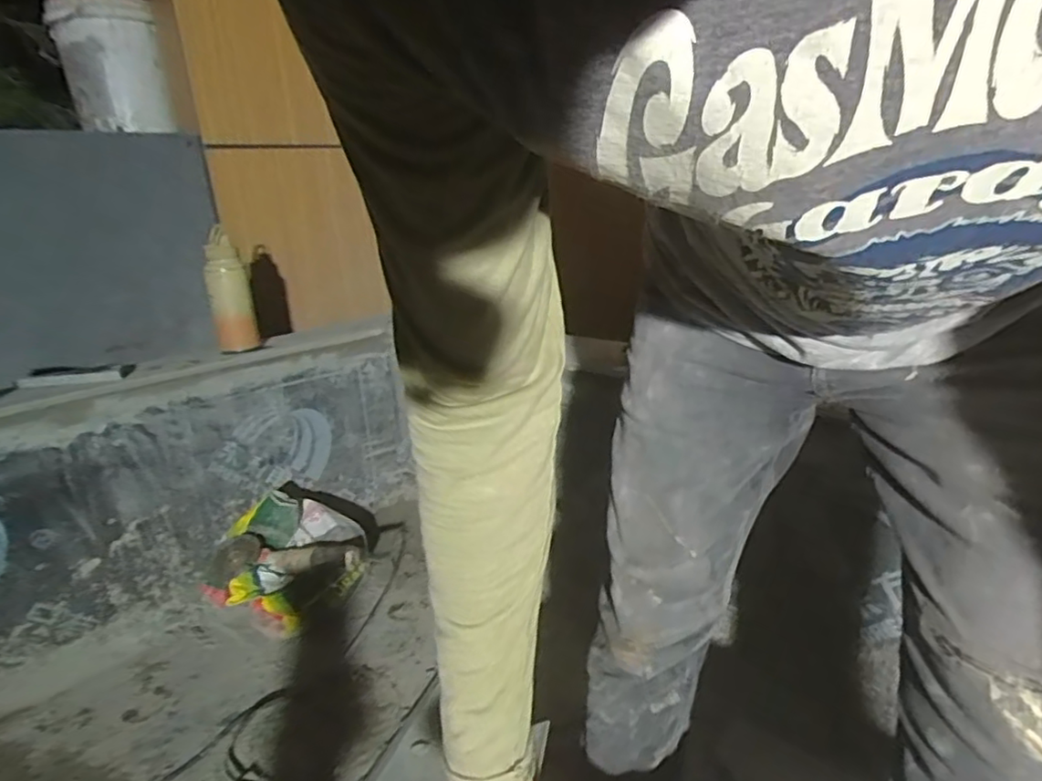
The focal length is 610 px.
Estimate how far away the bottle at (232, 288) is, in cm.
130.1
